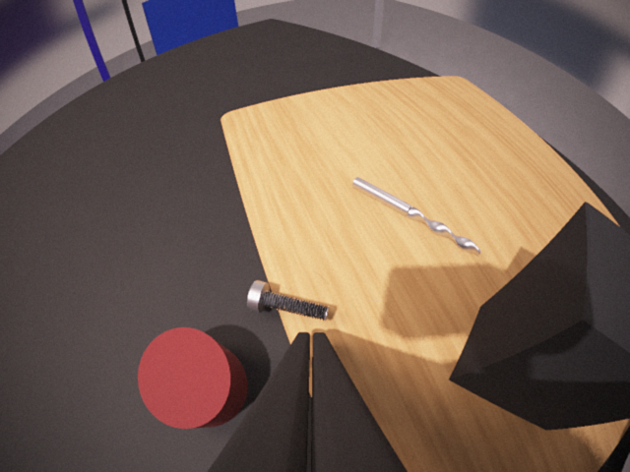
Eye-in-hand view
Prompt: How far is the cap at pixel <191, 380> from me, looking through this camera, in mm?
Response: ~97 mm

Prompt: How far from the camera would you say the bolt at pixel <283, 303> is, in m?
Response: ~0.132 m

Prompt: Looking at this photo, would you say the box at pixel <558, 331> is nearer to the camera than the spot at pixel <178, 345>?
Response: yes

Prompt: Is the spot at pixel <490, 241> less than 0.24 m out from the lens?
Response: yes

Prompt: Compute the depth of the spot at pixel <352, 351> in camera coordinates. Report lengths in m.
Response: ~0.127 m

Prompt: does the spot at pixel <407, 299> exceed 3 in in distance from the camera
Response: yes

